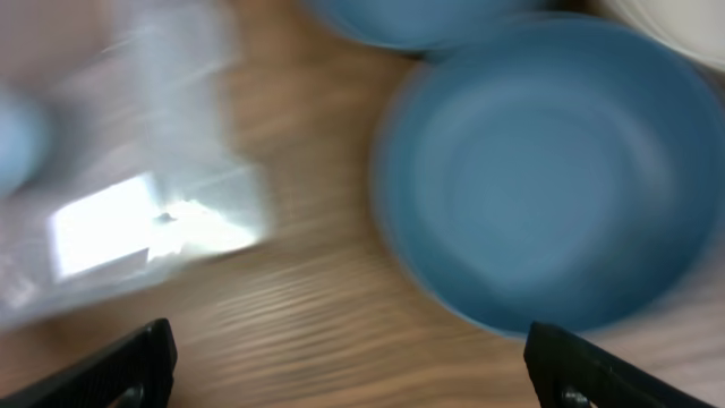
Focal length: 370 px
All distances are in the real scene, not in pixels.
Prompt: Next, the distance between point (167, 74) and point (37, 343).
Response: 308 mm

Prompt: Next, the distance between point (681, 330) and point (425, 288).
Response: 167 mm

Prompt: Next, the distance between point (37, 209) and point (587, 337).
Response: 526 mm

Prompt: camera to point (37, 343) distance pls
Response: 376 mm

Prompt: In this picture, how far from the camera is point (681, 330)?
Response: 239 mm

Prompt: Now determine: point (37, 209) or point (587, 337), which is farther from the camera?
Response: Point (37, 209)

